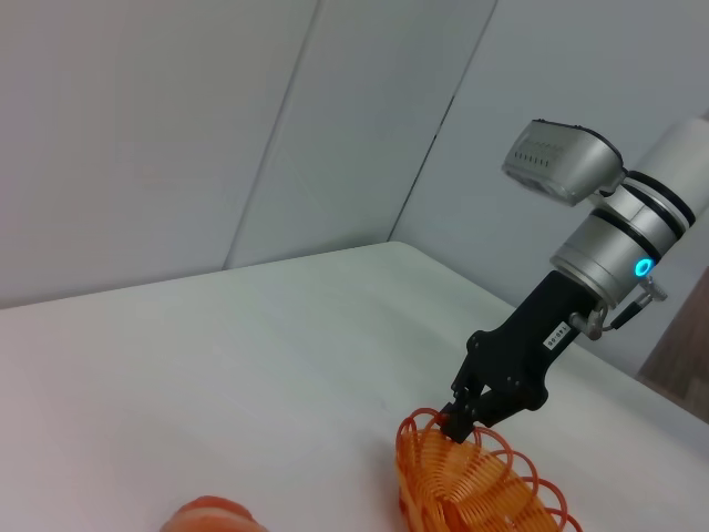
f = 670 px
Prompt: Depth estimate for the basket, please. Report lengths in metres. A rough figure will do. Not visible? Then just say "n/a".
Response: roughly 0.47 metres

